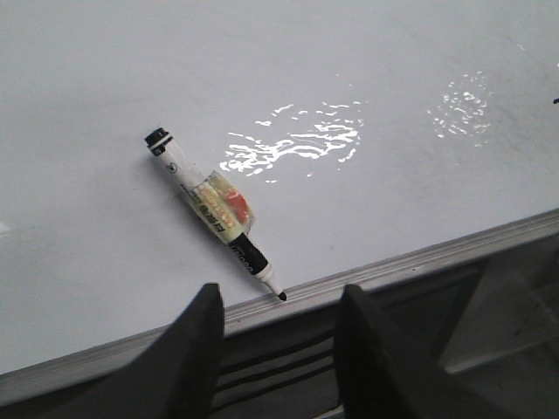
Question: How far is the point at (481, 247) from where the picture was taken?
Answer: around 324 mm

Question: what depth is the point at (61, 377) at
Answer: around 272 mm

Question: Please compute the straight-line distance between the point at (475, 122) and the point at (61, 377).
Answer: around 327 mm

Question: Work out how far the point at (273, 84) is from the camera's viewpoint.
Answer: around 281 mm

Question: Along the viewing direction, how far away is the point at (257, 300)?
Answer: around 296 mm

